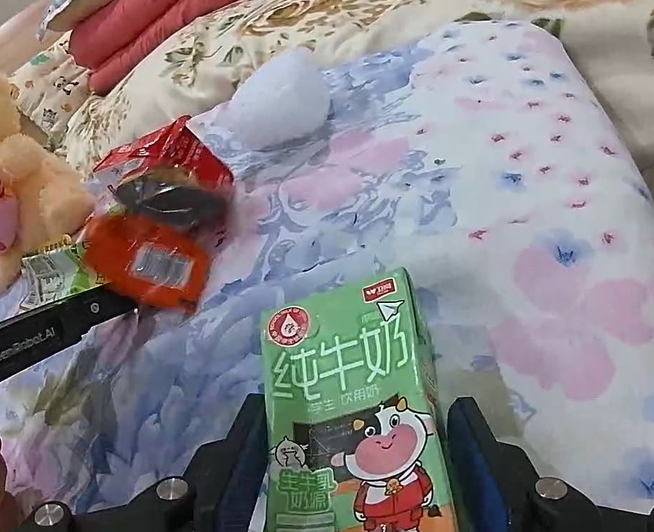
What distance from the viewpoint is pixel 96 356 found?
22.2cm

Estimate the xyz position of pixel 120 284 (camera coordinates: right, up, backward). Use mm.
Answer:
(-104, -8, -202)

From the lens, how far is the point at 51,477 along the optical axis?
17.4 cm

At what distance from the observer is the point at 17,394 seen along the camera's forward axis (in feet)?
0.79

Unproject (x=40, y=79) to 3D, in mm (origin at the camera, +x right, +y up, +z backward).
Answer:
(-808, 529, -945)

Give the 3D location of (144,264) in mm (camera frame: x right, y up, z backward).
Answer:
(-92, 2, -207)

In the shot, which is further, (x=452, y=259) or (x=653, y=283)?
(x=452, y=259)

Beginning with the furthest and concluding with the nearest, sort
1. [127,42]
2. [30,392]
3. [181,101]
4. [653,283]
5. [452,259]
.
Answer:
[127,42]
[181,101]
[30,392]
[452,259]
[653,283]

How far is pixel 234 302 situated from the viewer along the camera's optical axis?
0.20m

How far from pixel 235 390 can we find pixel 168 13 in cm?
86.9

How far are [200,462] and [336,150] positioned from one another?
200 millimetres

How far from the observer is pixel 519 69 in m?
0.23

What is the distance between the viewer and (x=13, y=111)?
14.09 inches

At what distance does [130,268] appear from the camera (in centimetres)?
20.4

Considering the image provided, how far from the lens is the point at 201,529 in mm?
68

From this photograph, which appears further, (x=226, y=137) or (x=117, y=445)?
(x=226, y=137)

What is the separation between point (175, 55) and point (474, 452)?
2.378 ft

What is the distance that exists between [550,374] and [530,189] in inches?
3.31

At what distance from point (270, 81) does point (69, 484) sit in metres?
0.25

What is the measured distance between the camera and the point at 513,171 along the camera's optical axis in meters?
0.17

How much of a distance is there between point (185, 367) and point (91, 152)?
78.8 centimetres

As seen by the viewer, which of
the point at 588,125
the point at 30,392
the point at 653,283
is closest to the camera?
the point at 653,283

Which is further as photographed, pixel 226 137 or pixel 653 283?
pixel 226 137
